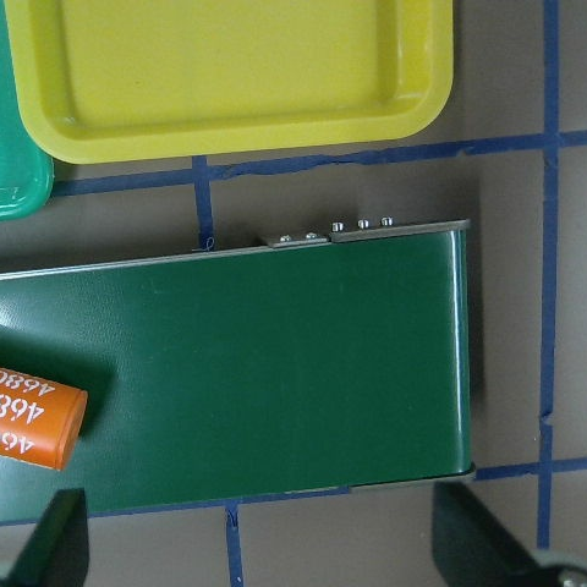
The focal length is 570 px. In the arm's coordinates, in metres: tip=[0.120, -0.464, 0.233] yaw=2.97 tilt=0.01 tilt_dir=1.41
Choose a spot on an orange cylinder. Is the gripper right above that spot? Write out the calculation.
Orange cylinder: at (6, 412)
Going straight down, the gripper lands at: (235, 355)
Gap right in the picture ≈ -0.129 m
Gap up in the picture ≈ -0.025 m
Picture right, in the arm's axes = (cos(yaw), sin(yaw)) = (cos(2.97), sin(2.97)) = (-0.985, 0.171)
Picture up, in the arm's axes = (-sin(yaw), cos(yaw)) = (-0.171, -0.985)
Move = gap right × picture right + gap up × picture up = -0.129 × (-0.985, 0.171) + (-0.025) × (-0.171, -0.985) = (0.131, 0.003) m
Goal = tip + move = (0.120, -0.464) + (0.131, 0.003) = (0.251, -0.461) m
Length of the move = √(0.131² + 0.003²) = 0.131 m
Lined up (within 0.02 m)? 0.131 ≥ 0.02, so no
